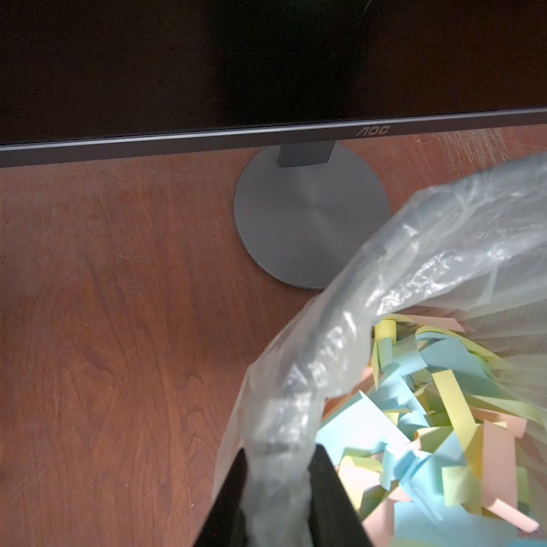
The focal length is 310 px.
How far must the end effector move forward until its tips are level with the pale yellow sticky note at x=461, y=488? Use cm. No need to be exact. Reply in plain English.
The remaining forward travel before the fingers are even with the pale yellow sticky note at x=461, y=488 is 4 centimeters.
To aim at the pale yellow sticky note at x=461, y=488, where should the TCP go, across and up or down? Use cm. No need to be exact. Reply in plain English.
Relative to where the gripper currently aims, the pale yellow sticky note at x=461, y=488 lies 10 centimeters to the right and 9 centimeters down.
